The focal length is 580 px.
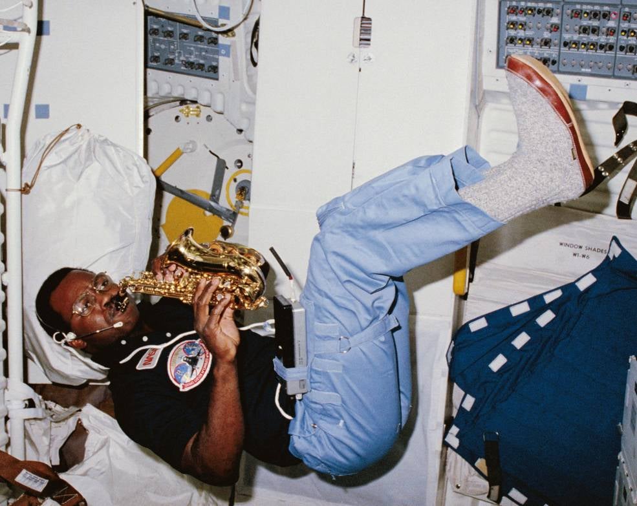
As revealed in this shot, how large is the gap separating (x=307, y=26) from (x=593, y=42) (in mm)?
1092

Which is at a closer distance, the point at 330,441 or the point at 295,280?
the point at 330,441

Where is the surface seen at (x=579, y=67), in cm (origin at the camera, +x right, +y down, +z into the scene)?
(100, -71, 221)

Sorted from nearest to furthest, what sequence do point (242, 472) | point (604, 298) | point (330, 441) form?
point (330, 441), point (604, 298), point (242, 472)

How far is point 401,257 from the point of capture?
63.2 inches

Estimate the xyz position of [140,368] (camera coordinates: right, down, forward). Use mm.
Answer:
(-616, 397, 1998)

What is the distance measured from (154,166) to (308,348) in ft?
5.61

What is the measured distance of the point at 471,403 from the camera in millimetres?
2369

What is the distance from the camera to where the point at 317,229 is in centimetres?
239

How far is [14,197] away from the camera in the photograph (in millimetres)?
2270

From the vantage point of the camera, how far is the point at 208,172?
9.98 feet

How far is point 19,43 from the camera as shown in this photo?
2.37m

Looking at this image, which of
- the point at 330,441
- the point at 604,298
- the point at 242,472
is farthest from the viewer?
the point at 242,472

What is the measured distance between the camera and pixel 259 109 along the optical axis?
7.79ft

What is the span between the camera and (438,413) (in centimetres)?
239

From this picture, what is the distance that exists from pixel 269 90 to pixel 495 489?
1845 mm

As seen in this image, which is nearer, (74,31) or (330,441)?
(330,441)

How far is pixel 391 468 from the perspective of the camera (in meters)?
2.44

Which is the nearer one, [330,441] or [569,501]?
[330,441]

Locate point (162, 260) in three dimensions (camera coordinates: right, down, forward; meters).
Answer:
(-0.60, 0.03, 2.23)

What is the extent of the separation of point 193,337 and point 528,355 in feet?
4.29

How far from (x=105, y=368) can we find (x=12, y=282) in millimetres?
504

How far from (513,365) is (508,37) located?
1288mm
